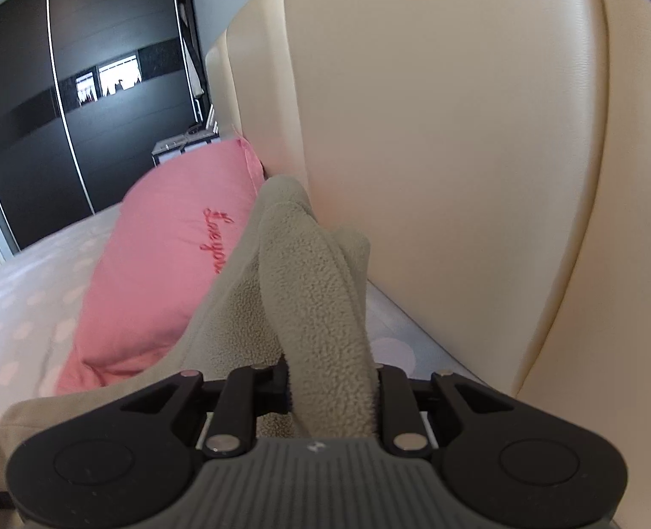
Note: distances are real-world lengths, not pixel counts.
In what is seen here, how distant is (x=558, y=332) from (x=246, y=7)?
2.252 feet

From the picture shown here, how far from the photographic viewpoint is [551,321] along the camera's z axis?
0.594 feet

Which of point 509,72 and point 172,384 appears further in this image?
point 509,72

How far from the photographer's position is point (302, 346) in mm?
97

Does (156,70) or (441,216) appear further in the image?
(156,70)

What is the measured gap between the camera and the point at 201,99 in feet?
5.834

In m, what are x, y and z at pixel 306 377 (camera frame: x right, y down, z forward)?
(-0.006, 0.033, 0.090)

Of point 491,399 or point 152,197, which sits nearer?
point 491,399

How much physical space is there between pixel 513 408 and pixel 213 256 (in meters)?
0.388

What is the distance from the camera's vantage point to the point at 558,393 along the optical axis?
181 millimetres

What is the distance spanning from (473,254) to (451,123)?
3.98 inches

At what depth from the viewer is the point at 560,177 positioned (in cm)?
14.0

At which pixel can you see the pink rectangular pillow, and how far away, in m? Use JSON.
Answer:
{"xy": [166, 260], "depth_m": 0.395}

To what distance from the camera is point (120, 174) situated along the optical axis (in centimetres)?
172.7

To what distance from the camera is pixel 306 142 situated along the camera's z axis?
448 mm

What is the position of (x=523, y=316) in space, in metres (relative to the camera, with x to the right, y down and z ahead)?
(0.146, 0.037, 0.201)

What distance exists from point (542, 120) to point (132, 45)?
7.312 feet

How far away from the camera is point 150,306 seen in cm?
35.7
